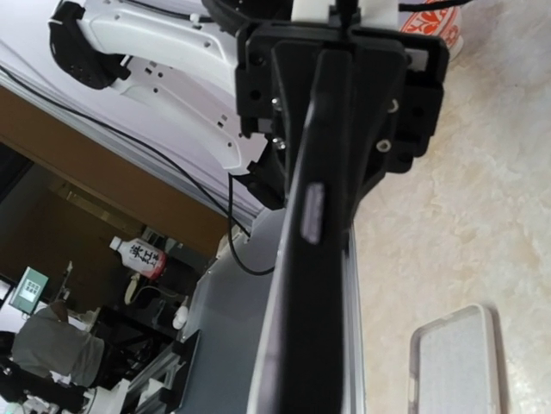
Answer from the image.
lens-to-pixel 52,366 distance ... 2453 millimeters
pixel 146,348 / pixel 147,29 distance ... 3523 millimeters
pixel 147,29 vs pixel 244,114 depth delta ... 128 millimeters
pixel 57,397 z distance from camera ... 901 millimeters
